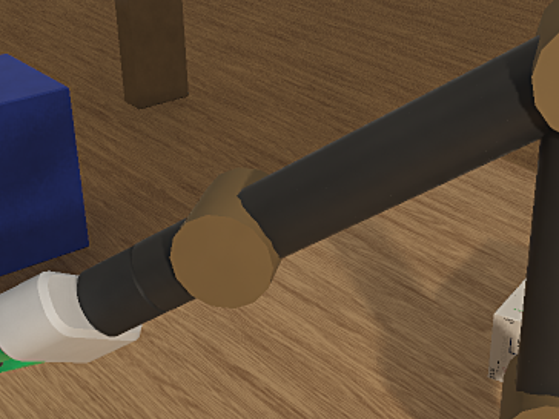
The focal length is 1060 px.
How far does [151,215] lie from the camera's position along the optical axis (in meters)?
2.838

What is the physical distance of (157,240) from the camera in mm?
746

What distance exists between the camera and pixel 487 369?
0.949m

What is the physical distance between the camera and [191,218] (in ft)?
2.322

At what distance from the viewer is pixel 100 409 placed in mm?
908
